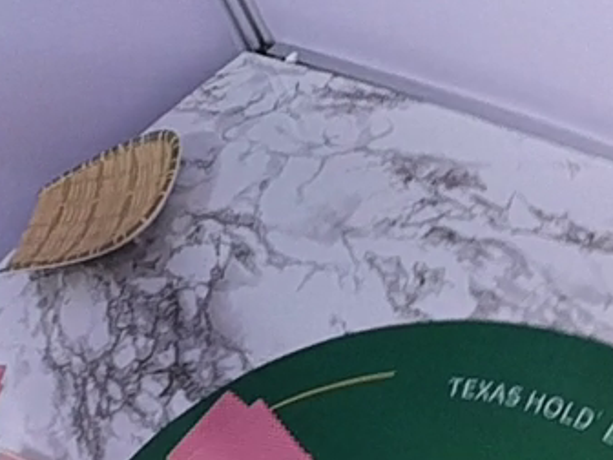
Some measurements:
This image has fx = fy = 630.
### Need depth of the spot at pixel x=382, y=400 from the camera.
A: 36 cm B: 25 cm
A

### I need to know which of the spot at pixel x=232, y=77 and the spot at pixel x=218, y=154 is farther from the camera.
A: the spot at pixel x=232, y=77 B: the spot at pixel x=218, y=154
A

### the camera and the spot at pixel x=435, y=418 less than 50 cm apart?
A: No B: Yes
B

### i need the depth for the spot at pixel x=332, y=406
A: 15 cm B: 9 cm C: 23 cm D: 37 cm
D

